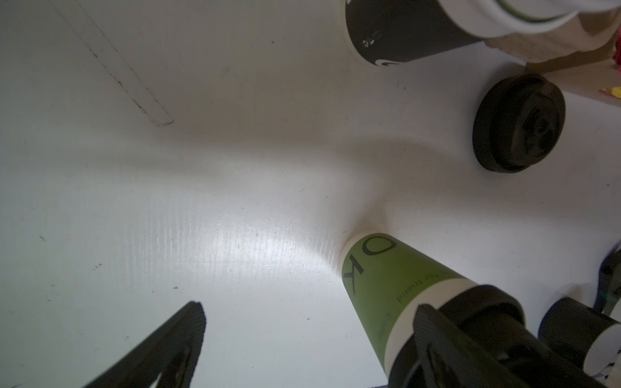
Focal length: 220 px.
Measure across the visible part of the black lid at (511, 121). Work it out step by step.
Physical span ≈ 8.7 cm
Endpoints: (475, 117), (562, 129)
Span in the image = √((562 - 475)² + (129 - 117)²) = 88 px
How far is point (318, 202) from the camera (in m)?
0.193
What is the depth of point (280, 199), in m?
0.184
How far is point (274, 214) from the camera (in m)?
0.186
